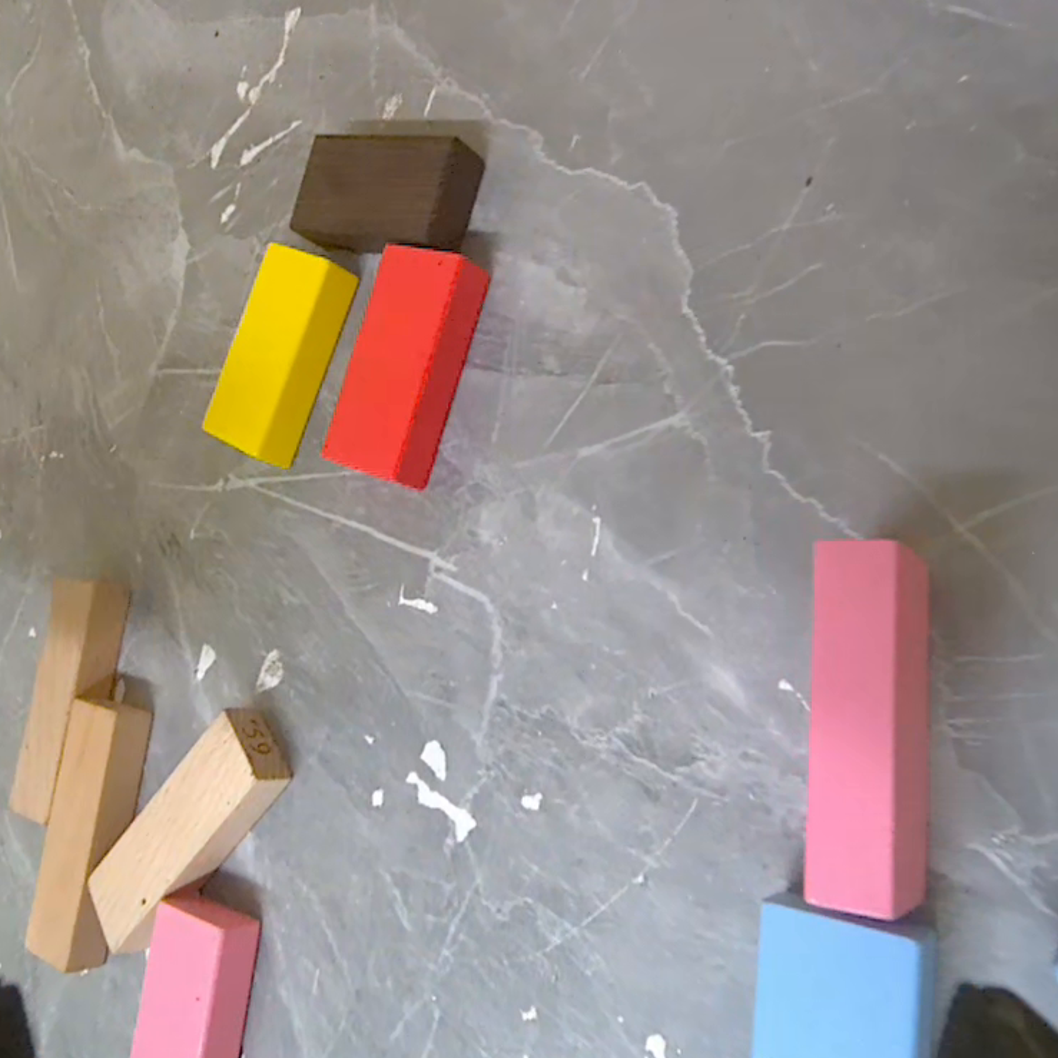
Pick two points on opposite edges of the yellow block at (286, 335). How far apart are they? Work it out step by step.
Real size ≈ 5.9 cm
Edges: (244, 452), (315, 256)
Size in the image = √((315 - 244)² + (452 - 256)²) = 208 px
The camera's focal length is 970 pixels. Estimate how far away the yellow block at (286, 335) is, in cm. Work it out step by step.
Distance = focal length · real size / size in the image = 970 · 5.9 / 208 = 27.5 cm
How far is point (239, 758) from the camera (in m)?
0.27
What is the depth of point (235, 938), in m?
0.27
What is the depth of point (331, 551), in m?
0.29
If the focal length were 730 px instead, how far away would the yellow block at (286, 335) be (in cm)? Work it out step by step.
Distance = focal length · real size / size in the image = 730 · 5.9 / 208 = 20.7 cm
